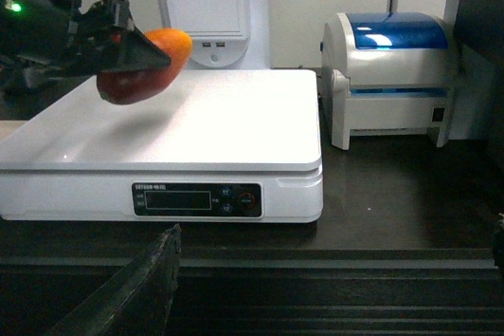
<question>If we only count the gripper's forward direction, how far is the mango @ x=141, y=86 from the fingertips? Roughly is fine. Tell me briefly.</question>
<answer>Something like 29 centimetres.</answer>
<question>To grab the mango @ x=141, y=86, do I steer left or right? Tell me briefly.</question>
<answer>Left, I think.</answer>
